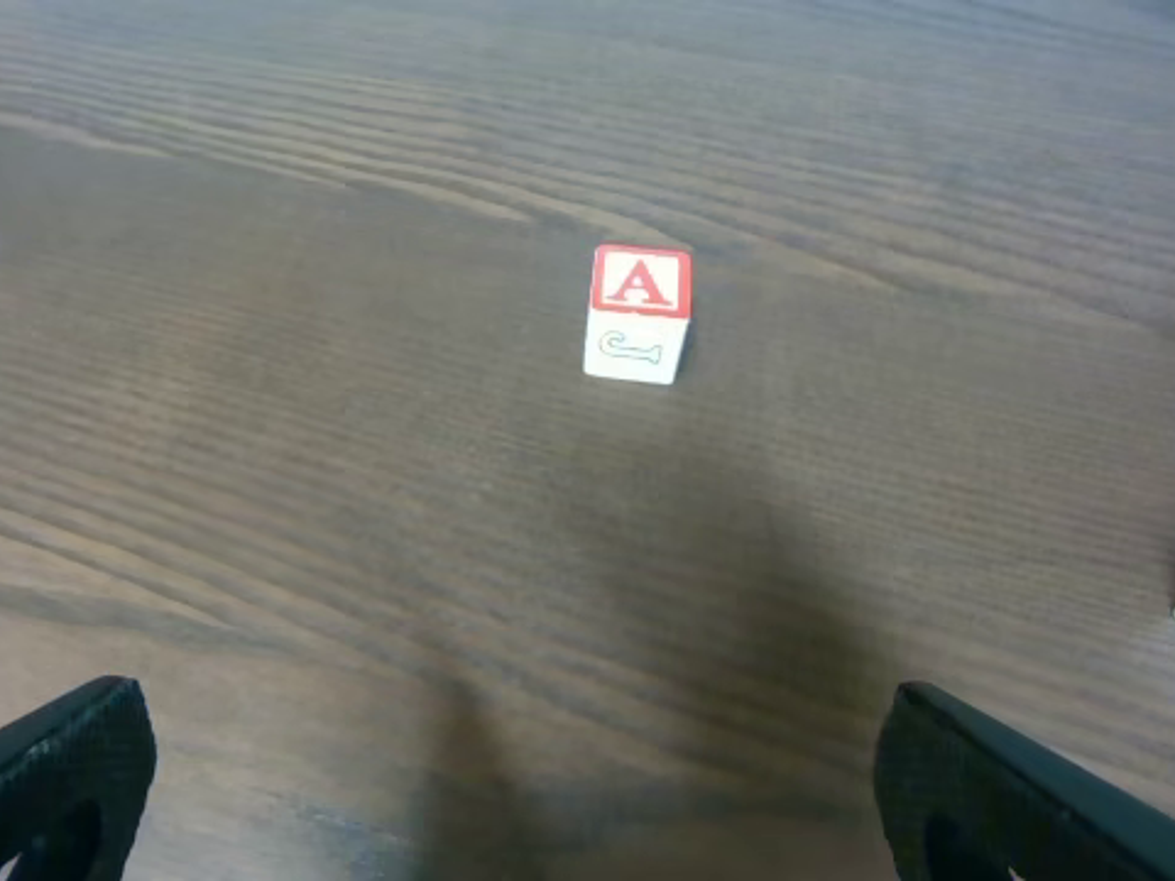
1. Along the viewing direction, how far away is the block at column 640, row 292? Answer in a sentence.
From the viewpoint of this photo, the block at column 640, row 292 is 24.0 cm away.
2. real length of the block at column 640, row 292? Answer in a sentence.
End to end, the block at column 640, row 292 spans about 4.2 cm.
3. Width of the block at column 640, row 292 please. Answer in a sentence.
A grasp on the block at column 640, row 292 requires a jaw opening of about 2.9 cm.
